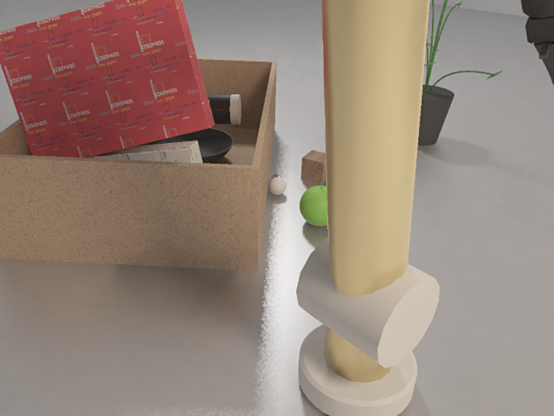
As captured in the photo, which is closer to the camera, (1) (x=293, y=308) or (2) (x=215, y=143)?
(1) (x=293, y=308)

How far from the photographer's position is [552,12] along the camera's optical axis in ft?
1.948

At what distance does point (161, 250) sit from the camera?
2.577 ft

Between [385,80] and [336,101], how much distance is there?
43 mm

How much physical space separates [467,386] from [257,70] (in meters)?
0.864

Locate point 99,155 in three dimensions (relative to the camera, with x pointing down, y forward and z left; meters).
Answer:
(-0.086, 0.860, 0.291)

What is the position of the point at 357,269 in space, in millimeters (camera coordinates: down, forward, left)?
(57, 489, -74)

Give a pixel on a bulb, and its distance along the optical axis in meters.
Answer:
(277, 185), 0.992 meters

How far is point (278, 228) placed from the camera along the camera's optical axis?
0.906 m

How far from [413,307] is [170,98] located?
500 millimetres

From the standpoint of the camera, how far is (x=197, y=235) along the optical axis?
0.769 metres

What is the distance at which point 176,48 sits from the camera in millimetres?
795

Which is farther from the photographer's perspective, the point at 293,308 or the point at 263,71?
the point at 263,71

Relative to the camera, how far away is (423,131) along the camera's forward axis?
123.1cm

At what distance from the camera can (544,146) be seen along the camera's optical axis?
50.14 inches

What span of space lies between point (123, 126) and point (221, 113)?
20.7cm

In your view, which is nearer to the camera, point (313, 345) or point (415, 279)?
point (415, 279)

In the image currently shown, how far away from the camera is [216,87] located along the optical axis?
1264 millimetres
